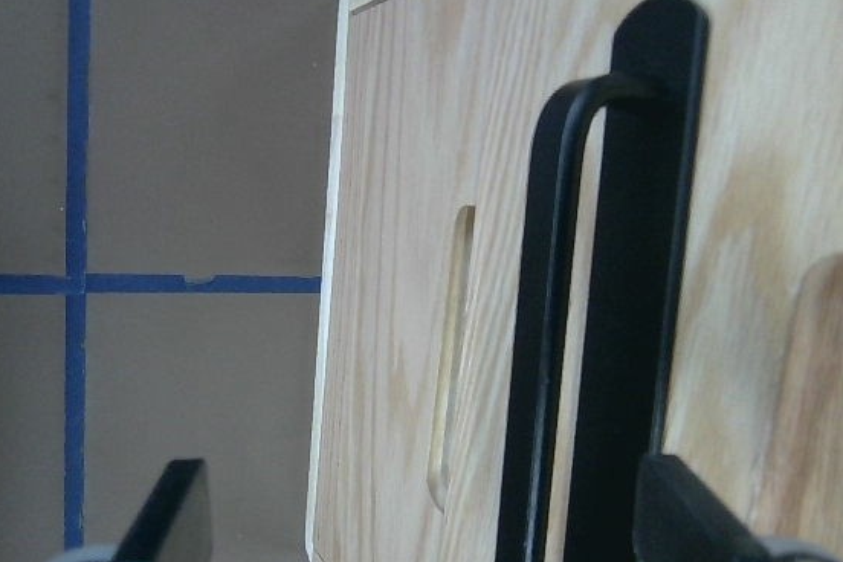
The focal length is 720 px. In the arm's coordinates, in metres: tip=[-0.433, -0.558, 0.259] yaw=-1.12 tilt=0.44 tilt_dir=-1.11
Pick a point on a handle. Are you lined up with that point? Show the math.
Handle: pixel (651, 87)
Where the gripper would land: (201, 295)
Error right in the image: about 0.069 m
Error up in the image: about 0.085 m
Image right, in the arm's axes = (cos(yaw), sin(yaw)) = (cos(-1.12), sin(-1.12)) = (0.436, -0.900)
Image up, in the arm's axes = (-sin(yaw), cos(yaw)) = (0.900, 0.436)
Move = error right * image right + error up * image up = 0.069 * (0.436, -0.900) + 0.085 * (0.900, 0.436) = (0.107, -0.025) m
Target = tip + move = (-0.433, -0.558) + (0.107, -0.025) = (-0.326, -0.583) m
Distance to move = sqrt(0.107^2 + (-0.025)^2) = 0.110 m
Lined up (within 0.02 m)? 0.110 >= 0.02, so no
